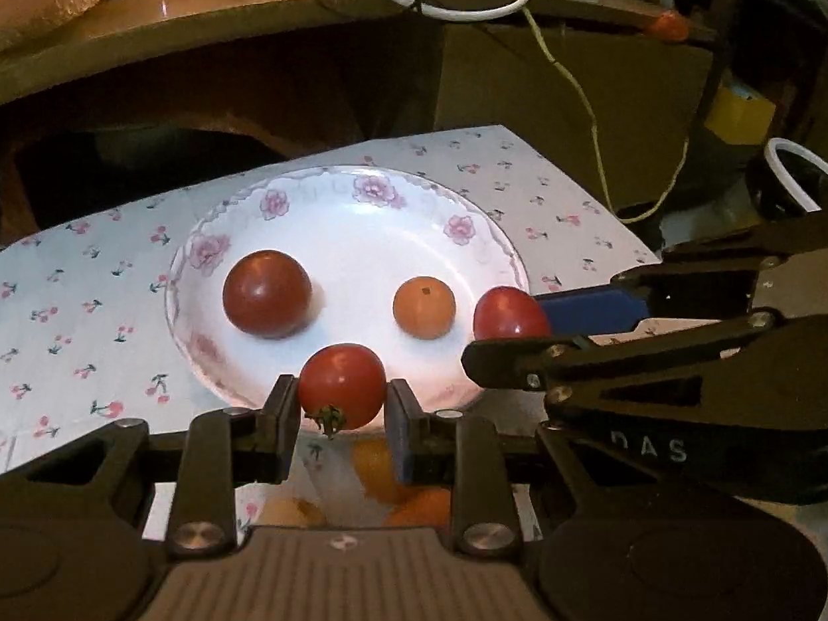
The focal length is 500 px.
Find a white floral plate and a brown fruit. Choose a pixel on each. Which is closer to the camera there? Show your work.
White floral plate: pixel (362, 230), depth ~ 30.5 cm
Brown fruit: pixel (425, 305), depth ~ 23.9 cm
Depths: 23.9 < 30.5
Closer: brown fruit
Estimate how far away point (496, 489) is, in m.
0.074
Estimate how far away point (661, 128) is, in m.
0.518
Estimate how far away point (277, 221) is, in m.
0.302
